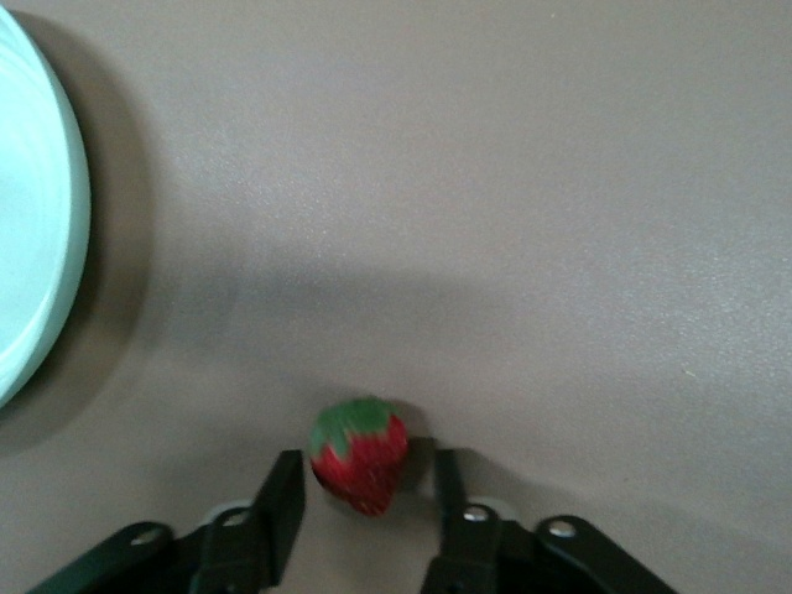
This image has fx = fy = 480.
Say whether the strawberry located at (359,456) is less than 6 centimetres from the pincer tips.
Yes

